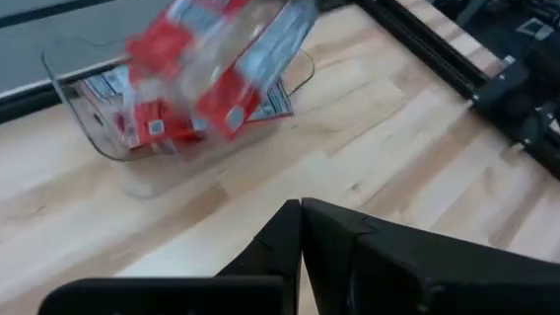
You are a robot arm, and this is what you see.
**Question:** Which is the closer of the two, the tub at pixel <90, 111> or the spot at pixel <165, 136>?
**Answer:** The spot at pixel <165, 136>.

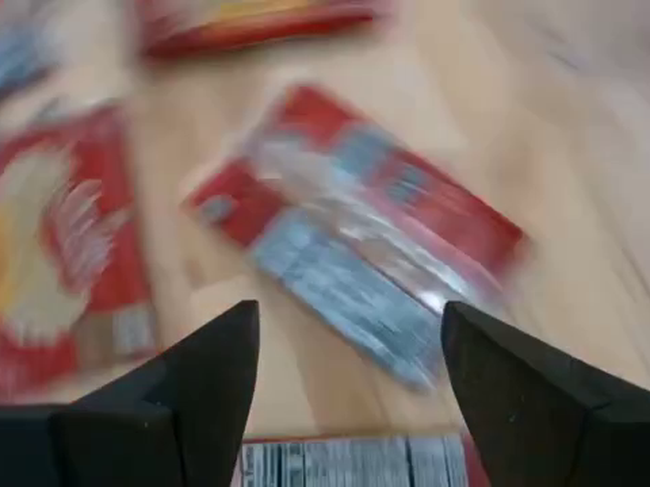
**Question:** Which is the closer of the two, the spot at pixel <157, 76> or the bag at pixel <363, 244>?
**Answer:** The bag at pixel <363, 244>.

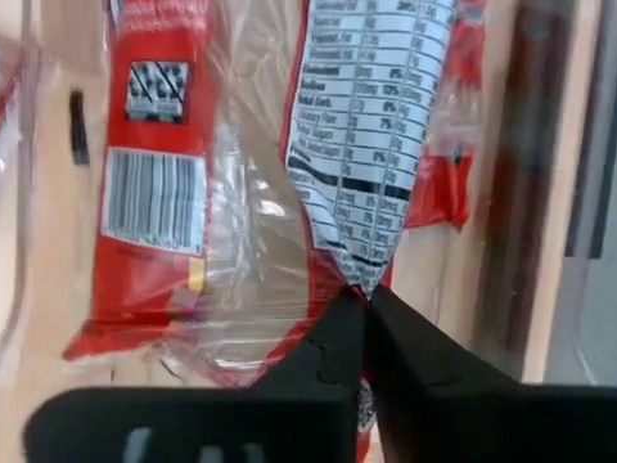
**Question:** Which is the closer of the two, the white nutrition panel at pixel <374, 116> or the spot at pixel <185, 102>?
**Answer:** The white nutrition panel at pixel <374, 116>.

